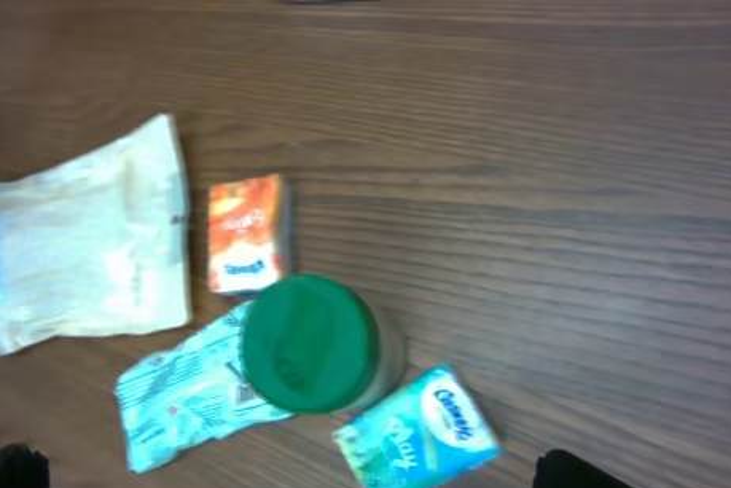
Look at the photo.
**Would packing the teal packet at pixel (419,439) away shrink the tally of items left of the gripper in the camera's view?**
no

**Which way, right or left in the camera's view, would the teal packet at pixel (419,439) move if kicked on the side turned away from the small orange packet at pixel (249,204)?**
left

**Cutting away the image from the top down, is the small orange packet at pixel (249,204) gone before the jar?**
yes

